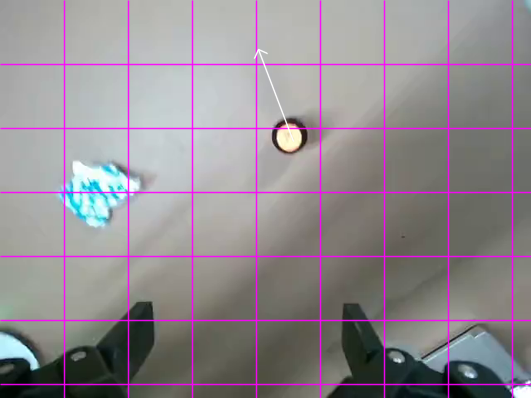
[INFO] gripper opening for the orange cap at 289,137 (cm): 4.4
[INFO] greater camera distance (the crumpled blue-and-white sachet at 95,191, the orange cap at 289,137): crumpled blue-and-white sachet
